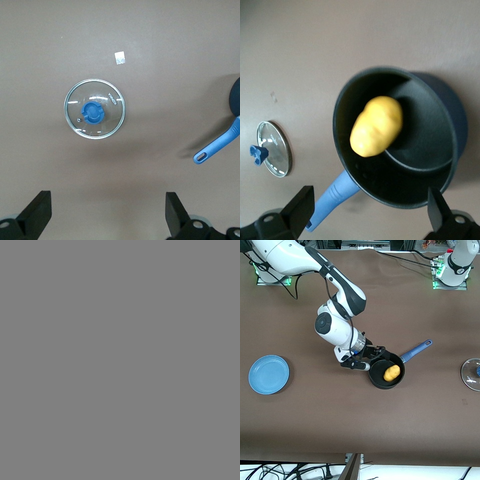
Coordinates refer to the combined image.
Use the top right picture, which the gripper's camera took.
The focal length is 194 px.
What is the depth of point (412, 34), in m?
0.27
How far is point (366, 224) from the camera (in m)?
0.41
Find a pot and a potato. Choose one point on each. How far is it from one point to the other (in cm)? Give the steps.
Pot: pixel (424, 145), depth ≈ 28.3 cm
Potato: pixel (375, 126), depth ≈ 25.8 cm
Gap across the image ≈ 7.6 cm
Depth gap = 28.3 - 25.8 = 2.5 cm
Straight-line distance = √(gap across the image² + depth gap²) = √(7.6² + 2.5²) = 8.0 cm
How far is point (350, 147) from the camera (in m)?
0.29
